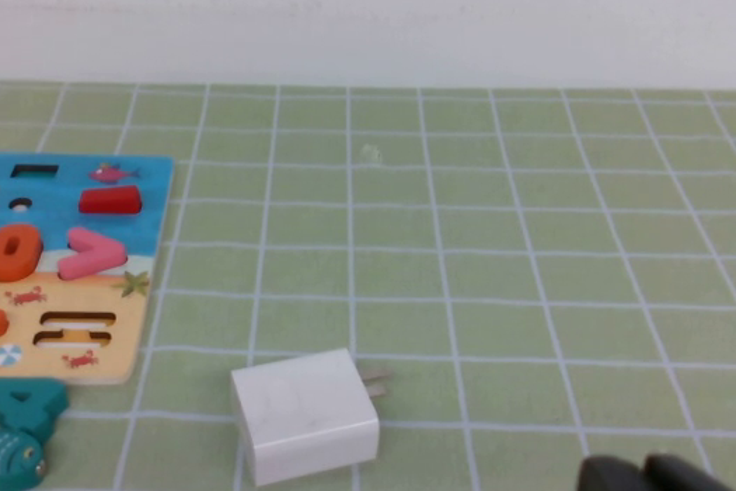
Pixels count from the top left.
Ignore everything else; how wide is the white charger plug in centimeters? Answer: The real width of the white charger plug is roughly 5.4 centimeters.
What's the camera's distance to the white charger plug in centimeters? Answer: The camera sees the white charger plug at a depth of 34.1 centimeters.
